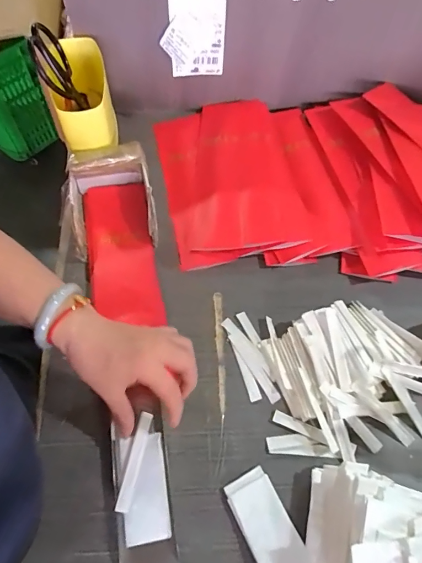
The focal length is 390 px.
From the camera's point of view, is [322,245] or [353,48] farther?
[353,48]

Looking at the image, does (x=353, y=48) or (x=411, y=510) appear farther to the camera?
(x=353, y=48)

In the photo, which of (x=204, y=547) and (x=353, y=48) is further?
(x=353, y=48)

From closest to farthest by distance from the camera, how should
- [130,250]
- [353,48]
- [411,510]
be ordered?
[411,510] < [130,250] < [353,48]

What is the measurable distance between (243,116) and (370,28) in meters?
0.214

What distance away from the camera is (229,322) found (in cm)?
49.0

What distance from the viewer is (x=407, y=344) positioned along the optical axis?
47.7 centimetres

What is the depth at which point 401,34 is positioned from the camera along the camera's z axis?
22.17 inches

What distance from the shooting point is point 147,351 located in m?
0.372

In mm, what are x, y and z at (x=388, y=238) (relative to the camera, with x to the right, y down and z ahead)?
(225, -55, 495)

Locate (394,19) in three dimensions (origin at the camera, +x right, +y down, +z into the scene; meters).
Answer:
(0.258, -0.368, 0.544)

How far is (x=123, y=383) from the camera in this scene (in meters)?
0.373

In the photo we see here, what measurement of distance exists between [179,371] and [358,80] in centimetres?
54.4

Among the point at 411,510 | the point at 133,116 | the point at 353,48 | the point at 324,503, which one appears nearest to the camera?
the point at 411,510

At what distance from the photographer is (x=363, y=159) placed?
0.564m

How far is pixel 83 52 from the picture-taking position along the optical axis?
56.0cm

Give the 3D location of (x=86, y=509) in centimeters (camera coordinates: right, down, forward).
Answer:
(-12.3, 22.6, 39.6)

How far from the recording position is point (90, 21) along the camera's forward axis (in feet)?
1.706

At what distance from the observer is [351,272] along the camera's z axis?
1.715 feet

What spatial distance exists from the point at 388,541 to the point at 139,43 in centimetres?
64.3

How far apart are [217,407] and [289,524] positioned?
0.132 meters

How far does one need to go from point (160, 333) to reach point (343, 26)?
0.500 meters

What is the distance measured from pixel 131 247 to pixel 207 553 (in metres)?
0.351
